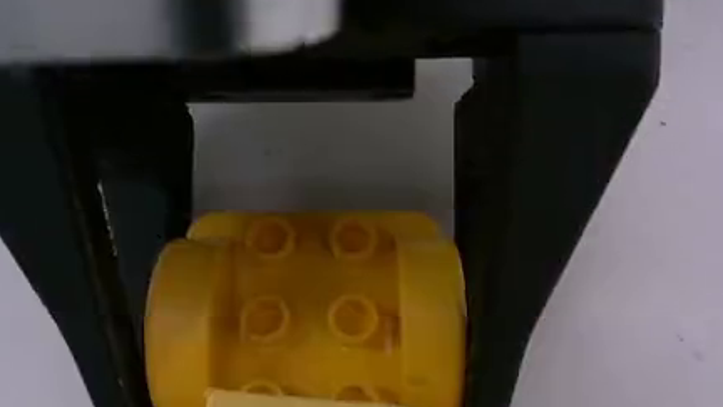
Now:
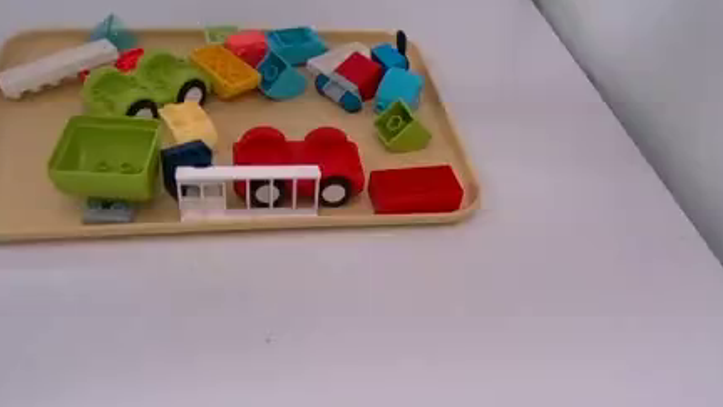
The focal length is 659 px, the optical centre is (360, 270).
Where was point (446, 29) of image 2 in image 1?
out of view
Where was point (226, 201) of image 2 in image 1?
out of view
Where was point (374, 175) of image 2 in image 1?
out of view
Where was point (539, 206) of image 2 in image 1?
out of view
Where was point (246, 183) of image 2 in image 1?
out of view
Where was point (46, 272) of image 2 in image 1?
out of view
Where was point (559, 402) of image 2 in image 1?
out of view
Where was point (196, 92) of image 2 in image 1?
out of view
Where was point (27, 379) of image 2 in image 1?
out of view
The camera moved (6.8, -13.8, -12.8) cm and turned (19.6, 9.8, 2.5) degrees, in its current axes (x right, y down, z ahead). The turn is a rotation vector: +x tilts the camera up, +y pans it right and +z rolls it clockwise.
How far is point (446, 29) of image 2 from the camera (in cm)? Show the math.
In image 1: out of view, so can't triangulate
Depth ≈ 70.6 cm
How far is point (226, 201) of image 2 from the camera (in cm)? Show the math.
In image 1: out of view, so can't triangulate
Depth ≈ 45.8 cm
